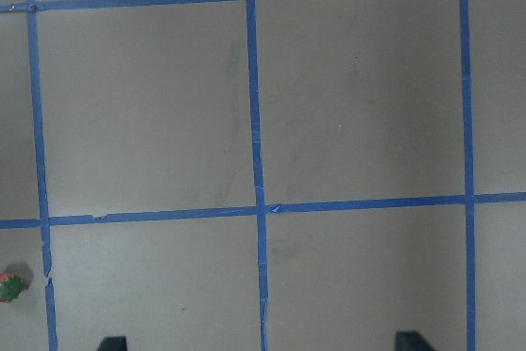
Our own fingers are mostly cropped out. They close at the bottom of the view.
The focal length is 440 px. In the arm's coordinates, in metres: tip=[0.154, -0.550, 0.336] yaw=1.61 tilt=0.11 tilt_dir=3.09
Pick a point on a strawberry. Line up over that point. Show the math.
Strawberry: at (7, 286)
Where the gripper would land: (236, 240)
Error right in the picture ≈ -0.248 m
Error up in the picture ≈ -0.041 m
Picture right, in the arm's axes = (cos(yaw), sin(yaw)) = (cos(1.61), sin(1.61)) = (-0.039, 0.999)
Picture up, in the arm's axes = (-sin(yaw), cos(yaw)) = (-0.999, -0.039)
Move = error right × picture right + error up × picture up = -0.248 × (-0.039, 0.999) + (-0.041) × (-0.999, -0.039) = (0.051, -0.246) m
Target = tip + move = (0.154, -0.550) + (0.051, -0.246) = (0.205, -0.796) m
Distance to move = √(0.051² + (-0.246)²) = 0.251 m
Already lined up (within 0.02 m)? 0.251 ≥ 0.02, so no
